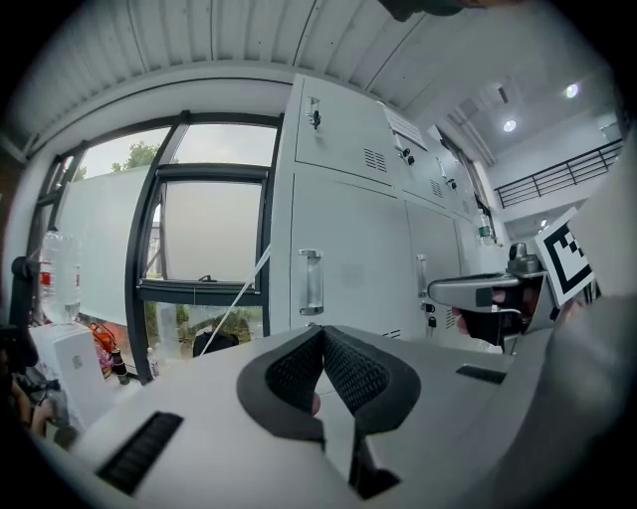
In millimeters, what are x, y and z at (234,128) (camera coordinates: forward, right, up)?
(1004, -760, 1121)

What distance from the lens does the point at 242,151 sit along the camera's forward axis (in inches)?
39.27

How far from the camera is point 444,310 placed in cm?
35.8

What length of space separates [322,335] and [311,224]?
195 mm

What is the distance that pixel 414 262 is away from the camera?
1.089ft

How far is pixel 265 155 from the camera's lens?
1045mm

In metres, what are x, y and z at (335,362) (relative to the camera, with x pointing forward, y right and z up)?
(0.079, 0.010, -0.066)

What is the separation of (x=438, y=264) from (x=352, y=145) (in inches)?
15.89

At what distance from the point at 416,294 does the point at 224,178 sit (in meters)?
1.251

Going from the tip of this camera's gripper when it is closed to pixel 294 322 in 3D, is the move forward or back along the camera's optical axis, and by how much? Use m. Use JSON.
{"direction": "forward", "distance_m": 0.113}

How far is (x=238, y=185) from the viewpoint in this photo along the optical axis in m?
0.973

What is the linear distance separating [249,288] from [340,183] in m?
0.804

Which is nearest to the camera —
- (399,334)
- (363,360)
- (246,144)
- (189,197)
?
(363,360)

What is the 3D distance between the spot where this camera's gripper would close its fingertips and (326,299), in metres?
0.140

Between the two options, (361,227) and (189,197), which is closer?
(361,227)

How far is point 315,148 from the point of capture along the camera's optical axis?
286 millimetres

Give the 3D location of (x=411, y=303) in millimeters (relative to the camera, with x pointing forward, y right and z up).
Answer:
(313, 217, -118)

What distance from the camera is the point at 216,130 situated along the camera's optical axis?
3.117 ft

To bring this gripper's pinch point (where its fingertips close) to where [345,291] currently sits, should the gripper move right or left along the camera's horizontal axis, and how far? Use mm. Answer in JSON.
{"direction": "right", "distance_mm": 39}

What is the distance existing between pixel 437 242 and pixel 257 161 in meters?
1.257

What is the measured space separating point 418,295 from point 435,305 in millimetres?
93

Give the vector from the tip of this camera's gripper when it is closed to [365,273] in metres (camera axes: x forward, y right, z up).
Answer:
(0.170, 0.081, 0.015)

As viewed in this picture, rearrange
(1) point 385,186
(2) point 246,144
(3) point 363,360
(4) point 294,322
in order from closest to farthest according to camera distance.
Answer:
(3) point 363,360, (4) point 294,322, (1) point 385,186, (2) point 246,144

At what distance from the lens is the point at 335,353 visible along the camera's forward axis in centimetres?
8.1

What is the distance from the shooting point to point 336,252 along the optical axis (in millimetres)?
266

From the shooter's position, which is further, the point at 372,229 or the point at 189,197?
the point at 189,197

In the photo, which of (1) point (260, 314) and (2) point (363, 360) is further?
(1) point (260, 314)
